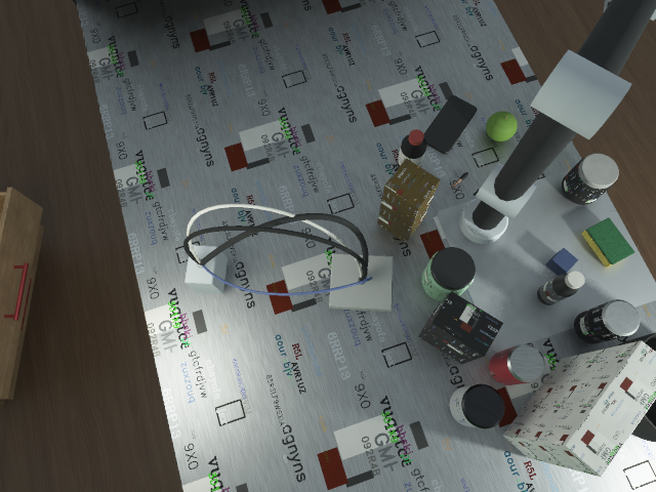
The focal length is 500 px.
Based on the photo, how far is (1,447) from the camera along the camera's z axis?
154.4 centimetres

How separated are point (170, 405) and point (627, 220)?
1.588 meters

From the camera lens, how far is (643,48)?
1.936 metres

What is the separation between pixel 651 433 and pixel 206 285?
0.843 meters

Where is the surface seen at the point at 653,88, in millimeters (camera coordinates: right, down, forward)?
(1230, -595, 1880)

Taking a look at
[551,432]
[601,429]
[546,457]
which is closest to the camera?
[601,429]

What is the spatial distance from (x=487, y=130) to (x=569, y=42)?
3.806ft

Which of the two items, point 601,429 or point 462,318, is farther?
point 462,318

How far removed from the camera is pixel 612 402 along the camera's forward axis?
696 millimetres

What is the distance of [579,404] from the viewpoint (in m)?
0.741

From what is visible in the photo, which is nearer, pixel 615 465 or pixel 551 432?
pixel 551 432

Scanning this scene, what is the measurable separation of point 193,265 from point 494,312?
2.011 feet

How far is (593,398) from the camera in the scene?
0.714 meters

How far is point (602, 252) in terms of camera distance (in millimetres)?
1028

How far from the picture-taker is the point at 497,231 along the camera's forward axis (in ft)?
3.394

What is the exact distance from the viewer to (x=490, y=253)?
1056 millimetres

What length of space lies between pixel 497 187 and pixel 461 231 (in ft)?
0.692

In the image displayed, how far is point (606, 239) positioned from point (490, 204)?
30.5cm

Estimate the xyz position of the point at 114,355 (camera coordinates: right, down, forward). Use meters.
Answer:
(-0.698, 0.356, 1.623)

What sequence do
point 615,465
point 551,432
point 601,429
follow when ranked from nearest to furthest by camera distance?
point 601,429 < point 551,432 < point 615,465

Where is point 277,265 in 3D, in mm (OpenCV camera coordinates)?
(-108, 43, 1061)

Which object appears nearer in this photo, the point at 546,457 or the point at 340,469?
the point at 546,457

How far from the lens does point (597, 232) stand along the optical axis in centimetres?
103.5
